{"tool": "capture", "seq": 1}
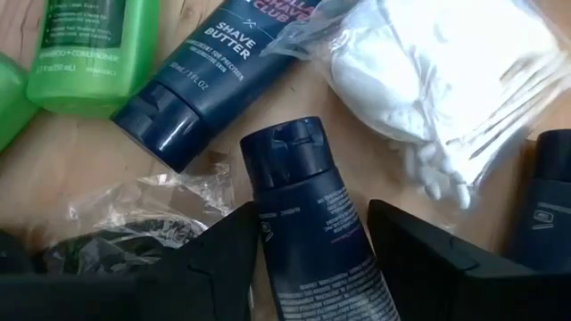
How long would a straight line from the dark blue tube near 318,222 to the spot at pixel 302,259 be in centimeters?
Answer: Best guess: 1.1 cm.
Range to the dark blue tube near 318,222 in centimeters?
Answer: Around 8.2 cm.
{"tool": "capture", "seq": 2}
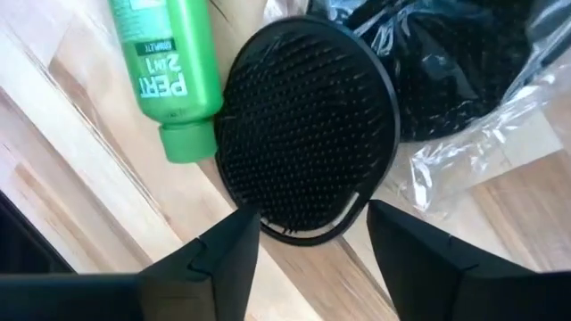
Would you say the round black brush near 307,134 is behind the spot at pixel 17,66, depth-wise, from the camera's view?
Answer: No.
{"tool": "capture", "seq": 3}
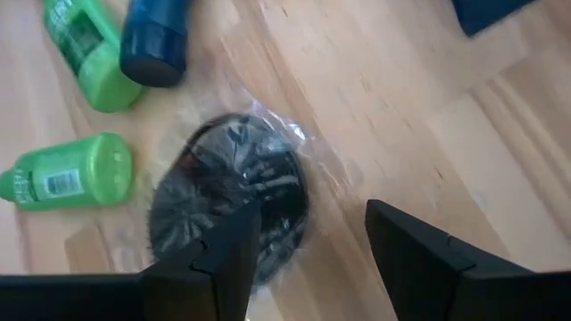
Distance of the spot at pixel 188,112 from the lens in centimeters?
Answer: Approximately 14.9 cm.
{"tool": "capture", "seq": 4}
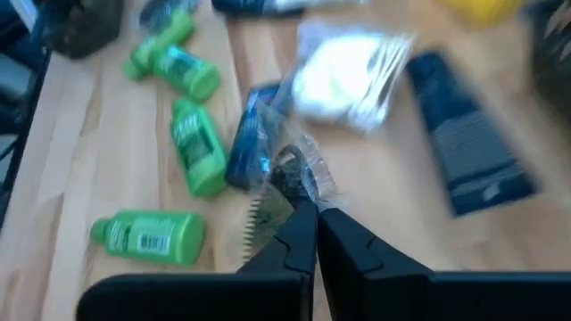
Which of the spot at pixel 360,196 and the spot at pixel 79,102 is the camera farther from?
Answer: I'd go with the spot at pixel 79,102.
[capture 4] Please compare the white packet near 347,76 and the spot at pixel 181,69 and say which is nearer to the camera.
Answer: Going with the white packet near 347,76.
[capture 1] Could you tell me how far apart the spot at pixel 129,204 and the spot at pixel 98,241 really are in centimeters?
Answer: I'd say 1.5 cm.
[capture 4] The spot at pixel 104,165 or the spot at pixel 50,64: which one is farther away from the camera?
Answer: That would be the spot at pixel 50,64.
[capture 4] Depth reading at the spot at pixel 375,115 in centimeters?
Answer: Roughly 18.9 cm from the viewpoint.
